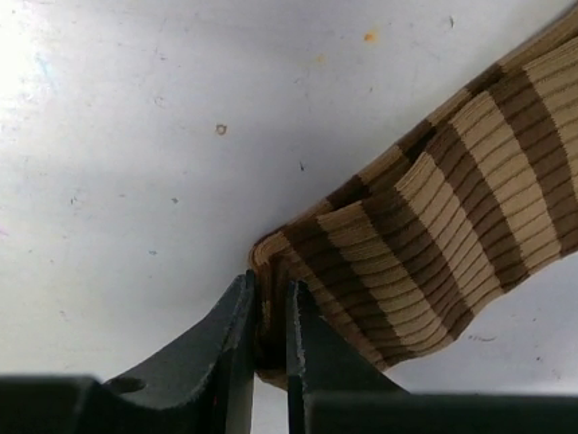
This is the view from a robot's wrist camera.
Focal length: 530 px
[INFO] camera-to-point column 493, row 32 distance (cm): 14.1
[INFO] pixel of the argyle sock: No argyle sock in view.
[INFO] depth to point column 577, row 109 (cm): 15.3
